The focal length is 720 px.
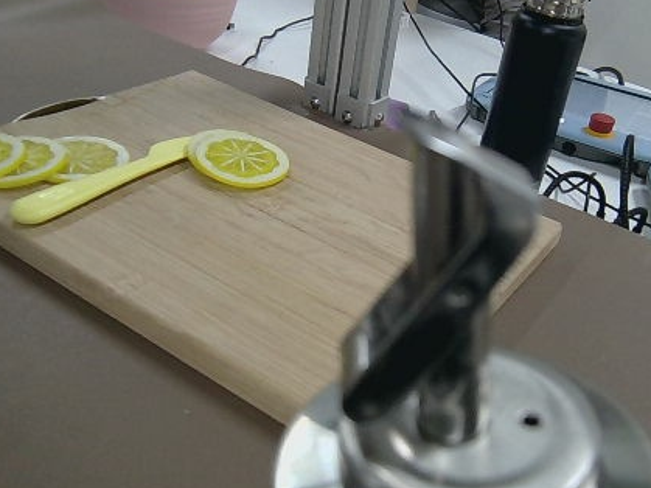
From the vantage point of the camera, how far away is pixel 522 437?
0.151 m

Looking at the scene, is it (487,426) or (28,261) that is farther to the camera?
(28,261)

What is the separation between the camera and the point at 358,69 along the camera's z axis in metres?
0.554

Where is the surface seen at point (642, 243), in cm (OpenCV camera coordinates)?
(21.6, -0.1, 47.6)

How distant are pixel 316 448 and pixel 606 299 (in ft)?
0.988

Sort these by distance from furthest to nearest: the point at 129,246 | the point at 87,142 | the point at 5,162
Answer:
1. the point at 87,142
2. the point at 5,162
3. the point at 129,246

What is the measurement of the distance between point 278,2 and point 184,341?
1.027m

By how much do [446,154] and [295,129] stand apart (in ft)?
1.317

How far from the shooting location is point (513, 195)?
0.128 metres

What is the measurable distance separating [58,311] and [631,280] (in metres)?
0.329

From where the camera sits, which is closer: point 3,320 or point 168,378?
point 168,378

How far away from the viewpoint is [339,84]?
56.9 centimetres

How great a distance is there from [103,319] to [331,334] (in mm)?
113

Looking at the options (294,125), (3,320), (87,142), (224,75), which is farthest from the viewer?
(224,75)

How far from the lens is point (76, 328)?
35.0 centimetres

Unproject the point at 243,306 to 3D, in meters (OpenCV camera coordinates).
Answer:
(-0.040, 0.031, 0.351)

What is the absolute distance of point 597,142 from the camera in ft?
2.648

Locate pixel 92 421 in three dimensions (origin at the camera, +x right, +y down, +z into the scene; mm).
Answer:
(-96, 74, 304)

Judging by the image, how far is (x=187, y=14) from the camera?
87.9 centimetres

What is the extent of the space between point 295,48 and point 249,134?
581mm

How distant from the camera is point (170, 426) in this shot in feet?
1.003

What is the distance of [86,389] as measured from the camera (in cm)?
31.9

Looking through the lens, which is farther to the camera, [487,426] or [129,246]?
[129,246]
